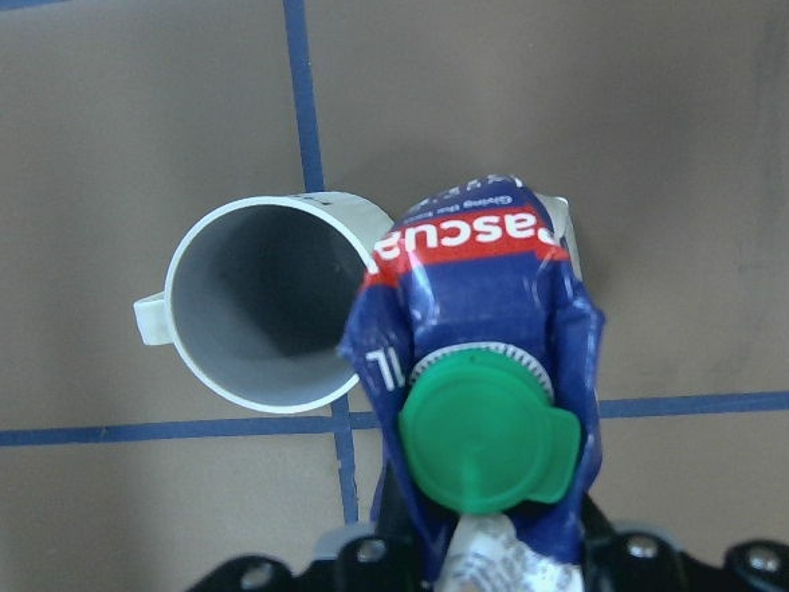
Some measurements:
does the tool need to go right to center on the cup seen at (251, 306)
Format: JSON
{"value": false}
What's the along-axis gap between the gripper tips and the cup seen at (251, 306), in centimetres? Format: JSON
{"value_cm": 13.8}
